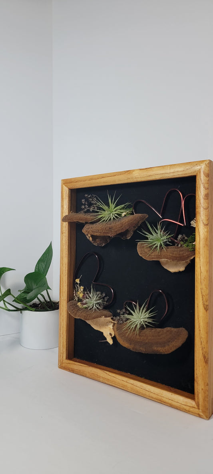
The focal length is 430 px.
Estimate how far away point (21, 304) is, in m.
1.06
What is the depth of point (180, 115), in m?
0.98
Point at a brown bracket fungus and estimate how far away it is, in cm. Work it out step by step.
Pixel: (151, 339)
Endpoints: (116, 337), (185, 340)
Span in the image = √((185 - 116)² + (340 - 337)²) = 69 px
Actual span ≈ 12.7 cm
Depth = focal length × actual span / span in the image = 430 × 12.7 / 69 = 79.1 cm
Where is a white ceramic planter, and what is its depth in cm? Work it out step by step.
Pixel: (39, 329)
Endpoints: (20, 334), (58, 324)
Span in the image = √((58 - 20)² + (334 - 324)²) = 39 px
Actual span ≈ 9.7 cm
Depth = focal length × actual span / span in the image = 430 × 9.7 / 39 = 106.9 cm
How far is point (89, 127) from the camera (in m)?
1.19
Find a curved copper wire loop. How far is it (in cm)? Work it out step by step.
Pixel: (95, 275)
Endpoints: (82, 257), (111, 302)
Span in the image = √((111 - 82)² + (302 - 257)²) = 54 px
Actual span ≈ 11.9 cm
Depth = focal length × actual span / span in the image = 430 × 11.9 / 54 = 94.8 cm
